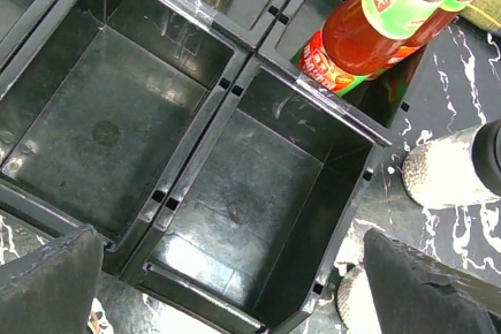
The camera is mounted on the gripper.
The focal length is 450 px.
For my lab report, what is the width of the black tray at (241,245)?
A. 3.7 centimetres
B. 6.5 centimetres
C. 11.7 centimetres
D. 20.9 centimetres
C.
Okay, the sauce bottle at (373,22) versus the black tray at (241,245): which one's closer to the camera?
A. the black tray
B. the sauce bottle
B.
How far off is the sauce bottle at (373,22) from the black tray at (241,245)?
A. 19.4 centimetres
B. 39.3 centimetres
A.
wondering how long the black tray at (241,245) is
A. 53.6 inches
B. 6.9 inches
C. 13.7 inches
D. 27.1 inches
B.
